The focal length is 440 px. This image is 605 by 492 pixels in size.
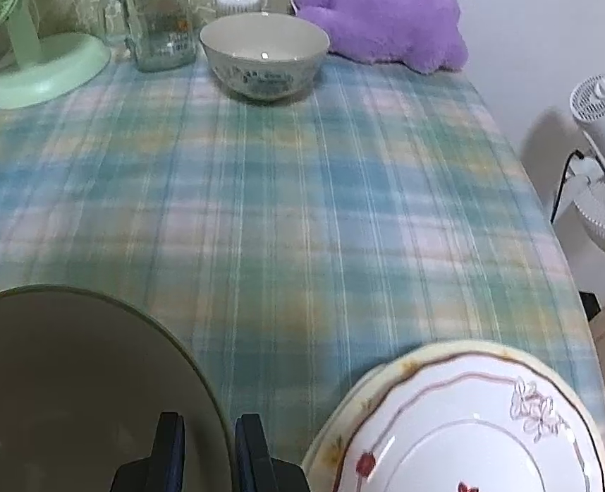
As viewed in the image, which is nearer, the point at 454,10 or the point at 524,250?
the point at 524,250

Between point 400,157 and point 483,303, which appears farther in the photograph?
point 400,157

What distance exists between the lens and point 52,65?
1.427 feet

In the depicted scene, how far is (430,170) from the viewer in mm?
397

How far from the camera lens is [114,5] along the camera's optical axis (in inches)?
15.56

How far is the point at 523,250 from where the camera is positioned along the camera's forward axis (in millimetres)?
353

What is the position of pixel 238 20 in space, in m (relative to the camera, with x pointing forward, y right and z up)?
(0.422, -0.055, 0.245)

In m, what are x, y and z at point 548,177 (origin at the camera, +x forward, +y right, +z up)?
(0.797, 0.517, 0.158)

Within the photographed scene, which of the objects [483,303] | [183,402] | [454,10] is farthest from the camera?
[454,10]

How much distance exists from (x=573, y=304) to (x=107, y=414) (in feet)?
1.197

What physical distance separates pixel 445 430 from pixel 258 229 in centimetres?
19.3

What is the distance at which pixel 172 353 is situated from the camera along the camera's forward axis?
11.4 cm

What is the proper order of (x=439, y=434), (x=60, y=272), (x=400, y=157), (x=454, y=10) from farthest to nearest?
(x=454, y=10) > (x=400, y=157) > (x=60, y=272) > (x=439, y=434)

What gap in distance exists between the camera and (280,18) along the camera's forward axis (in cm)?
43.0

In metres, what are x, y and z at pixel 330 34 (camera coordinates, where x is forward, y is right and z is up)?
(0.489, 0.045, 0.258)

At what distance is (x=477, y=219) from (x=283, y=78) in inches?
8.27

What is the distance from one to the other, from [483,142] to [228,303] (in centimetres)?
33.4

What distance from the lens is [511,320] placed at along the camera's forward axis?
30.6 cm

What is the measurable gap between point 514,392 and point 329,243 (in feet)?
0.551

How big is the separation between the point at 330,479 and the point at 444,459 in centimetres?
7.2

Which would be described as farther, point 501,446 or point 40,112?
point 40,112

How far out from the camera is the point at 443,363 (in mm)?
217

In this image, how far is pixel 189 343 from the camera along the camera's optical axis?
0.261 metres
